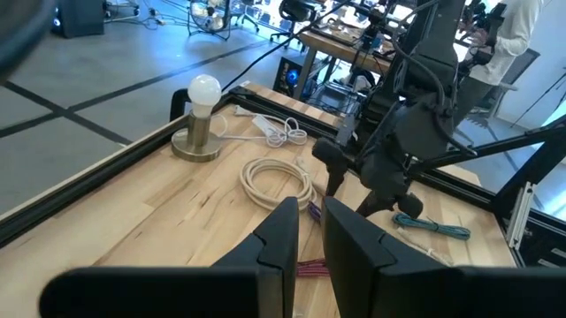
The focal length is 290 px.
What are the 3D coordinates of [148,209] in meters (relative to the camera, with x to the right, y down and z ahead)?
(-0.207, 0.072, 0.431)

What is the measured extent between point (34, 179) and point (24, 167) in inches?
4.72

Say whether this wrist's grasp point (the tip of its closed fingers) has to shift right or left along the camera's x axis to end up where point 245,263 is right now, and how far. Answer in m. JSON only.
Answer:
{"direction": "left", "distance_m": 0.018}

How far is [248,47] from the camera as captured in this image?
4.212 metres

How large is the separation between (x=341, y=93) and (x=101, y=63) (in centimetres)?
236.1

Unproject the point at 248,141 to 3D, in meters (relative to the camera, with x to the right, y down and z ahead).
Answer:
(-0.082, -0.046, 0.654)

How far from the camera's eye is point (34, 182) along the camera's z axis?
145.1 cm

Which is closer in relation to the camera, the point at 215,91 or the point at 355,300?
the point at 355,300

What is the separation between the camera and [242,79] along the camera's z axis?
3212mm

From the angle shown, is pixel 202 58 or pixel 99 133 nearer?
pixel 99 133

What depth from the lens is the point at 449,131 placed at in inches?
13.31

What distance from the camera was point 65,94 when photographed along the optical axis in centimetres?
213.0

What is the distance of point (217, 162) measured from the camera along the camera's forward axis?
565mm

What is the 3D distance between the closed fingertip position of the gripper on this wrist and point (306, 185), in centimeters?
44.9

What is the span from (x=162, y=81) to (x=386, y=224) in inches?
106.04

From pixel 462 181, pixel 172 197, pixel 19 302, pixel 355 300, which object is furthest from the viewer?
pixel 462 181

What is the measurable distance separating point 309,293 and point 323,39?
1791 mm

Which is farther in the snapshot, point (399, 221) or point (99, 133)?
point (99, 133)

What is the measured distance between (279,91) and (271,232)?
2.674 m

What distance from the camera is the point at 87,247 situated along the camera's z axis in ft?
1.178

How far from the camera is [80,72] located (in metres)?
2.428

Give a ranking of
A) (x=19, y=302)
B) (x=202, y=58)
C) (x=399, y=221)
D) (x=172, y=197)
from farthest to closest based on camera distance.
(x=202, y=58) → (x=399, y=221) → (x=172, y=197) → (x=19, y=302)

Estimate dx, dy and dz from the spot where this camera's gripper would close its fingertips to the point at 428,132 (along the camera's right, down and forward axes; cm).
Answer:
(16.0, -5.3, 22.8)

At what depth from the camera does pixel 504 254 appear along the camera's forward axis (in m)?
0.575

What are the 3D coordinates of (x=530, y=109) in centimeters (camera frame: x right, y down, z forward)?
(326.7, -70.5, 377.5)

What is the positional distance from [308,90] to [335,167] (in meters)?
2.290

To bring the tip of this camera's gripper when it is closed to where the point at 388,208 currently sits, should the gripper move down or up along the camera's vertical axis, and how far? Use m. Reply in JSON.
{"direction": "down", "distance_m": 0.052}
